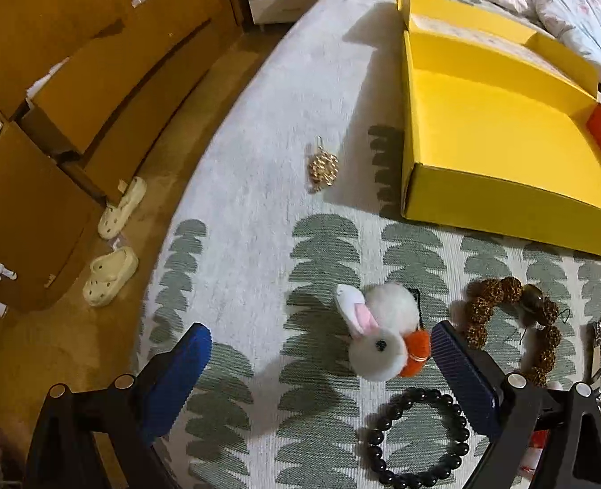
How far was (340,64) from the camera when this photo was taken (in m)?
0.281

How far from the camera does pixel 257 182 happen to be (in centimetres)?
22.3

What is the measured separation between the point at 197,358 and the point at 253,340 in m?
0.070

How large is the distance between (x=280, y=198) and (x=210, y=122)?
894 millimetres

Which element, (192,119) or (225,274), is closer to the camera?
(225,274)

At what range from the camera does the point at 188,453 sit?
128 millimetres

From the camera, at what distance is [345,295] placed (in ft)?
0.439

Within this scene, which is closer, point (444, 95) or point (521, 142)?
point (521, 142)

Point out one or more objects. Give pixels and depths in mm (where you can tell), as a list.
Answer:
- yellow box [493, 135]: 208 mm
- fluffy bunny hair tie [381, 336]
- black bead bracelet [417, 438]
- bed [270, 135]: 244 mm

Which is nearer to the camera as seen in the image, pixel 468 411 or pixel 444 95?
pixel 468 411

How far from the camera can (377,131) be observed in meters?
0.221

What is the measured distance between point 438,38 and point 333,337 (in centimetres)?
34.9

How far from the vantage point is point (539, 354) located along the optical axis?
0.131m

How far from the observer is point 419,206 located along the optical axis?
16.5 cm

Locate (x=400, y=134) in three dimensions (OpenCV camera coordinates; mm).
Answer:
(87, -97, 218)

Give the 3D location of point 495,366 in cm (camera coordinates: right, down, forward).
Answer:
(6.3, 4.0, 6.6)

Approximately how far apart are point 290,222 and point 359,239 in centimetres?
5.0

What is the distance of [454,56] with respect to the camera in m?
0.246
